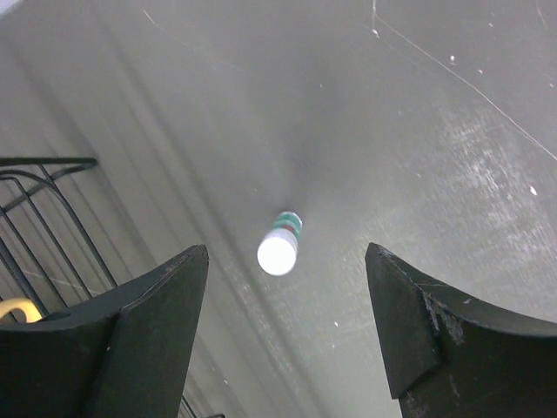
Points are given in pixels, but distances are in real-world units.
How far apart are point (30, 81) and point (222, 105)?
5.92 inches

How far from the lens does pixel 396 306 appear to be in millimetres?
108

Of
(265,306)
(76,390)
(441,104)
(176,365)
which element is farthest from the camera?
(265,306)

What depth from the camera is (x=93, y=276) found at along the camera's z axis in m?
0.275

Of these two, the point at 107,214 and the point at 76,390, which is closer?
the point at 76,390

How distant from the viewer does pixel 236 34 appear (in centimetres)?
23.6

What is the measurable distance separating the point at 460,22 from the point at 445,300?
21.4 centimetres

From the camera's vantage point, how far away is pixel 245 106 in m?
0.242

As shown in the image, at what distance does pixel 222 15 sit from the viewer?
23.5cm

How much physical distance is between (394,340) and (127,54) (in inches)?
10.03

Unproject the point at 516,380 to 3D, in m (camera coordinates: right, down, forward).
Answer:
(0.037, 0.027, 0.053)

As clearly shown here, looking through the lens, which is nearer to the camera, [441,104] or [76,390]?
[76,390]

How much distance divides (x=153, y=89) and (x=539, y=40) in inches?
10.32

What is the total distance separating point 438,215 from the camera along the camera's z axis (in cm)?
24.1

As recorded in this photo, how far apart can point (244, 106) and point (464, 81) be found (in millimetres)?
150

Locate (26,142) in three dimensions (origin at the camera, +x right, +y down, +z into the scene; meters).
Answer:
(-0.201, -0.053, 0.263)

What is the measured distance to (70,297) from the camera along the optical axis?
280 mm

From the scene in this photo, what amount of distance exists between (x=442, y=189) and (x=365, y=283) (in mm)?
87

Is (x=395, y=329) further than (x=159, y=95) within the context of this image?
No

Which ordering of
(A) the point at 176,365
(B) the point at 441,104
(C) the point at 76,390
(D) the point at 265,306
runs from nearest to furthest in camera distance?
(C) the point at 76,390 → (A) the point at 176,365 → (B) the point at 441,104 → (D) the point at 265,306

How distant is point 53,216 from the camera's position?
0.888 ft

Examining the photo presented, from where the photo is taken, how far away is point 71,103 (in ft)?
0.837

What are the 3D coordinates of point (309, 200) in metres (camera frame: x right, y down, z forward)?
(0.019, -0.006, 0.248)
